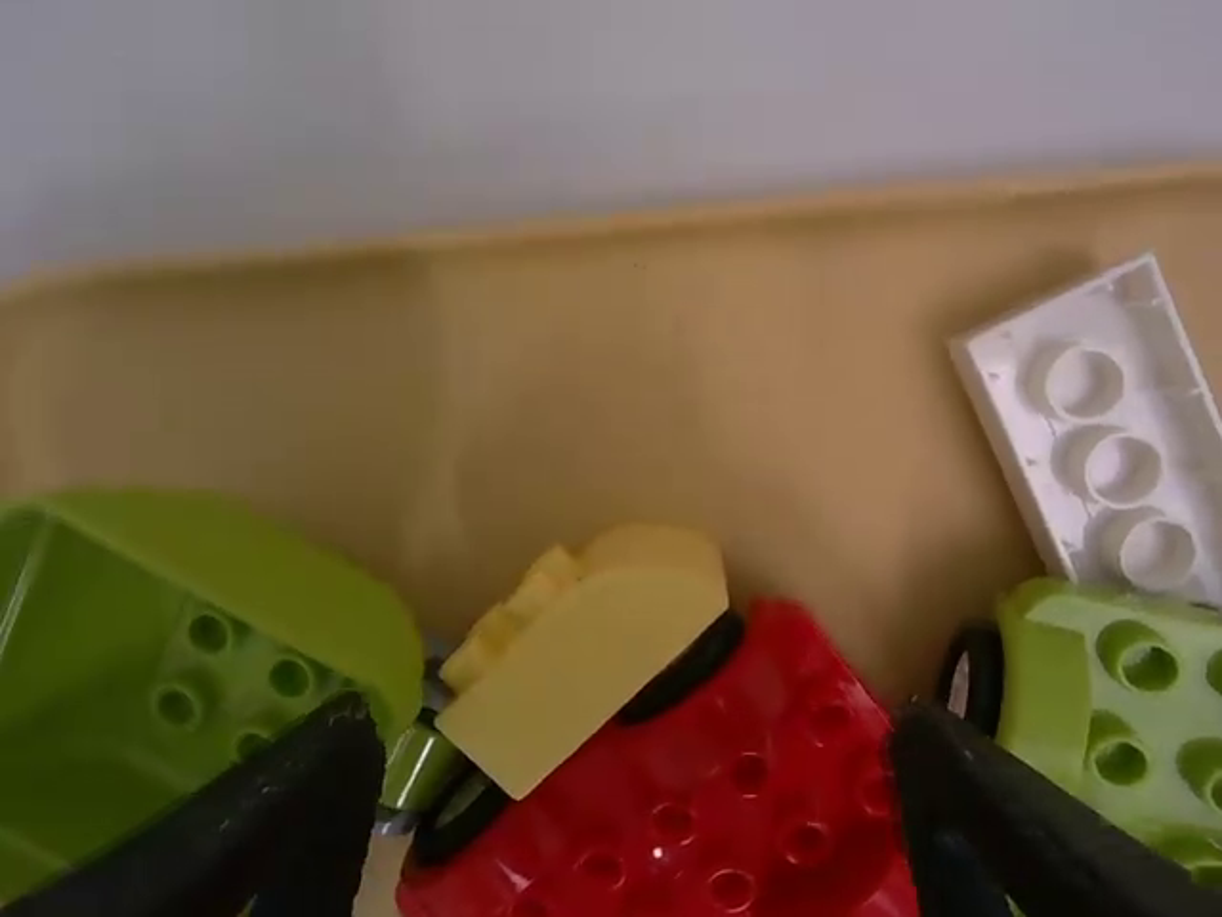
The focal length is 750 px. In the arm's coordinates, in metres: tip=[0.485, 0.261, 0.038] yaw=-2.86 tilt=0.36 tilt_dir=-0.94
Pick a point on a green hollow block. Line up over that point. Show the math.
Green hollow block: pixel (231, 652)
Going straight down, the gripper lands at: (649, 668)
Error right in the image ≈ -0.066 m
Error up in the image ≈ 0.001 m
Image right, in the arm's axes = (cos(yaw), sin(yaw)) = (cos(-2.86), sin(-2.86)) = (-0.961, -0.278)
Image up, in the arm's axes = (-sin(yaw), cos(yaw)) = (0.278, -0.961)
Move = error right × image right + error up × image up = -0.066 × (-0.961, -0.278) + 0.001 × (0.278, -0.961) = (0.064, 0.017) m
Goal = tip + move = (0.485, 0.261) + (0.064, 0.017) = (0.549, 0.278) m
Length of the move = √(0.064² + 0.017²) = 0.066 m
Already lined up (within 0.02 m)? 0.066 ≥ 0.02, so no
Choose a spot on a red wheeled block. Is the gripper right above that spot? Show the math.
Red wheeled block: pixel (716, 812)
Going straight down, the gripper lands at: (649, 668)
Error right in the image ≈ 0.011 m
Error up in the image ≈ -0.026 m
Image right, in the arm's axes = (cos(yaw), sin(yaw)) = (cos(-2.86), sin(-2.86)) = (-0.961, -0.278)
Image up, in the arm's axes = (-sin(yaw), cos(yaw)) = (0.278, -0.961)
Move = error right × image right + error up × image up = 0.011 × (-0.961, -0.278) + (-0.026) × (0.278, -0.961) = (-0.018, 0.022) m
Goal = tip + move = (0.485, 0.261) + (-0.018, 0.022) = (0.467, 0.283) m
Length of the move = √((-0.018)² + 0.022²) = 0.028 m
Lined up (within 0.02 m)? 0.028 ≥ 0.02, so no
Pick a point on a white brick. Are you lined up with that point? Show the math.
White brick: pixel (1108, 430)
Going straight down, the gripper lands at: (649, 668)
Error right in the image ≈ 0.074 m
Error up in the image ≈ 0.036 m
Image right, in the arm's axes = (cos(yaw), sin(yaw)) = (cos(-2.86), sin(-2.86)) = (-0.961, -0.278)
Image up, in the arm's axes = (-sin(yaw), cos(yaw)) = (0.278, -0.961)
Move = error right × image right + error up × image up = 0.074 × (-0.961, -0.278) + 0.036 × (0.278, -0.961) = (-0.061, -0.055) m
Goal = tip + move = (0.485, 0.261) + (-0.061, -0.055) = (0.424, 0.206) m
Length of the move = √((-0.061)² + (-0.055)²) = 0.082 m
Lined up (within 0.02 m)? 0.082 ≥ 0.02, so no
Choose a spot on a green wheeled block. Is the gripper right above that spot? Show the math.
Green wheeled block: pixel (1127, 709)
Going straight down, the gripper lands at: (649, 668)
Error right in the image ≈ 0.074 m
Error up in the image ≈ -0.007 m
Image right, in the arm's axes = (cos(yaw), sin(yaw)) = (cos(-2.86), sin(-2.86)) = (-0.961, -0.278)
Image up, in the arm's axes = (-sin(yaw), cos(yaw)) = (0.278, -0.961)
Move = error right × image right + error up × image up = 0.074 × (-0.961, -0.278) + (-0.007) × (0.278, -0.961) = (-0.073, -0.014) m
Goal = tip + move = (0.485, 0.261) + (-0.073, -0.014) = (0.412, 0.247) m
Length of the move = √((-0.073)² + (-0.014)²) = 0.074 m
Lined up (within 0.02 m)? 0.074 ≥ 0.02, so no
